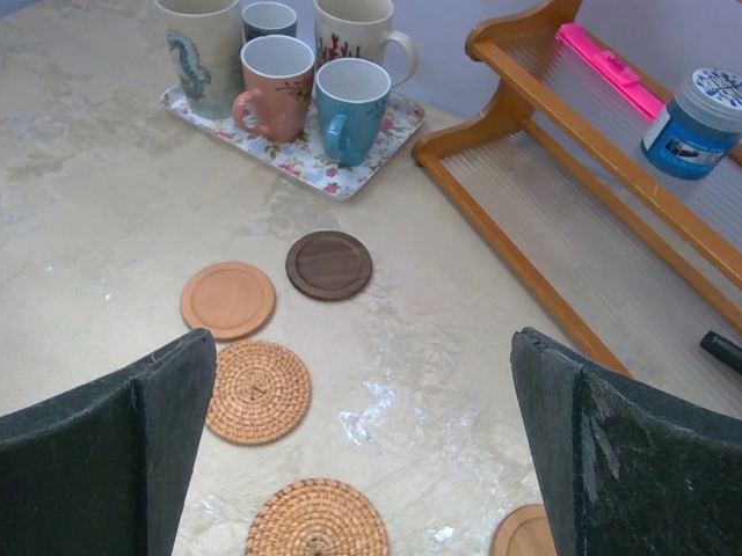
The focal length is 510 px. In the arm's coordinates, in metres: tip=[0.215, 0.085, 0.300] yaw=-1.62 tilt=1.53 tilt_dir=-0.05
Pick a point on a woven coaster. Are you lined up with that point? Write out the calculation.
Woven coaster: at (317, 520)
Going straight down, the gripper lands at: (340, 529)
Offset right in the picture ≈ -0.018 m
Offset up in the picture ≈ 0.006 m
Picture right, in the arm's axes = (cos(yaw), sin(yaw)) = (cos(-1.62), sin(-1.62)) = (-0.049, -0.999)
Picture up, in the arm's axes = (-sin(yaw), cos(yaw)) = (0.999, -0.049)
Move = offset right * picture right + offset up * picture up = -0.018 * (-0.049, -0.999) + 0.006 * (0.999, -0.049) = (0.007, 0.018) m
Target = tip + move = (0.215, 0.085) + (0.007, 0.018) = (0.222, 0.103) m
Length of the move = sqrt(0.007^2 + 0.018^2) = 0.019 m
Lined up (within 0.02 m)? 0.019 < 0.02, so yes
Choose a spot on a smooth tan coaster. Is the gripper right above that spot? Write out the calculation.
Smooth tan coaster: at (524, 518)
Going straight down, the gripper lands at: (340, 529)
Offset right in the picture ≈ 0.149 m
Offset up in the picture ≈ 0.010 m
Picture right, in the arm's axes = (cos(yaw), sin(yaw)) = (cos(-1.62), sin(-1.62)) = (-0.049, -0.999)
Picture up, in the arm's axes = (-sin(yaw), cos(yaw)) = (0.999, -0.049)
Move = offset right * picture right + offset up * picture up = 0.149 * (-0.049, -0.999) + 0.010 * (0.999, -0.049) = (0.003, -0.149) m
Target = tip + move = (0.215, 0.085) + (0.003, -0.149) = (0.218, -0.064) m
Length of the move = sqrt(0.003^2 + (-0.149)^2) = 0.149 m
Lined up (within 0.02 m)? 0.149 >= 0.02, so no
